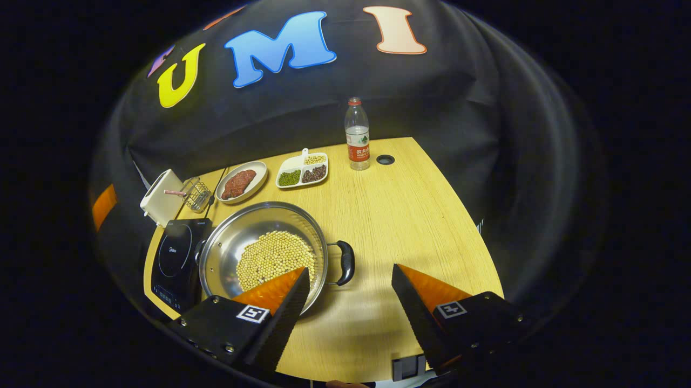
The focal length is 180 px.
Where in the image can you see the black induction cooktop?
[175, 255]

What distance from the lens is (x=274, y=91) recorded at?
412 millimetres

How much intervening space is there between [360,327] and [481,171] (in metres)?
0.74

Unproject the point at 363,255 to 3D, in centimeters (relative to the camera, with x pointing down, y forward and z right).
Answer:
(11.8, 29.6, 3.1)

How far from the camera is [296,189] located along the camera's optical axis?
462 mm

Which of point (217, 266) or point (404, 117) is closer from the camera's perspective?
point (217, 266)

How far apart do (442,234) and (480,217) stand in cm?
61.0

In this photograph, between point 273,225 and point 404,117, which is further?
point 404,117

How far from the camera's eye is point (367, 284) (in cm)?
25.3

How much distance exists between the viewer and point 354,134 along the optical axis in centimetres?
40.6

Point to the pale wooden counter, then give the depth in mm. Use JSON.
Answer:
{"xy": [410, 215], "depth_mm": 346}

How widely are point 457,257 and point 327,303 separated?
0.25 metres

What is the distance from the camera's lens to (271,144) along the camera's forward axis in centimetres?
57.4

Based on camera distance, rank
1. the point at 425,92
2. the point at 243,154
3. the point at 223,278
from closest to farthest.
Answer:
the point at 223,278, the point at 425,92, the point at 243,154

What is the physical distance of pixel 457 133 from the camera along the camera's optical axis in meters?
0.51

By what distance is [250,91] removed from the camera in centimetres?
39.1

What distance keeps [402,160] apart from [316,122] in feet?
1.04

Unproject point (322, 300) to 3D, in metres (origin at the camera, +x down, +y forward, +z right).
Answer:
(0.194, 0.240, -0.040)

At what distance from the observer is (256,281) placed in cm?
27.0
